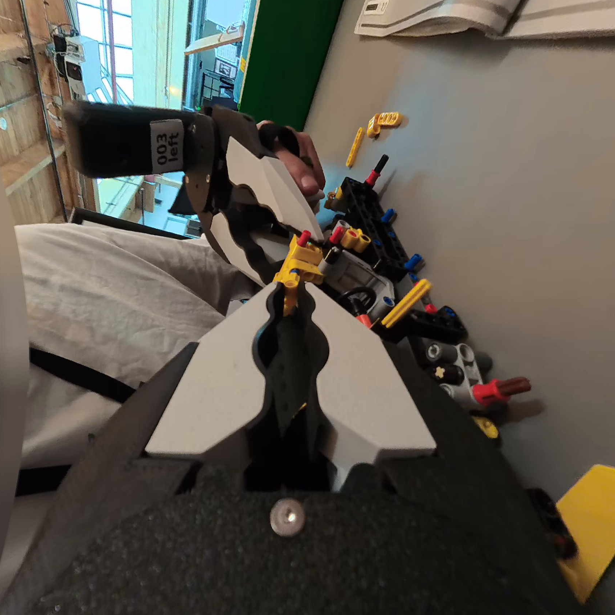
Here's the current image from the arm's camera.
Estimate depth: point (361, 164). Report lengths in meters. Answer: 0.258 meters
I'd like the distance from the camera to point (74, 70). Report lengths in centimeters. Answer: 350.6 centimeters
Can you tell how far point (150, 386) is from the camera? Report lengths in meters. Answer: 0.077 meters
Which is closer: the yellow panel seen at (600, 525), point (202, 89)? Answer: the yellow panel seen at (600, 525)
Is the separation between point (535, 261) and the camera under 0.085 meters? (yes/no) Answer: no
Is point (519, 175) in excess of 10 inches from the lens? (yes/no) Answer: no
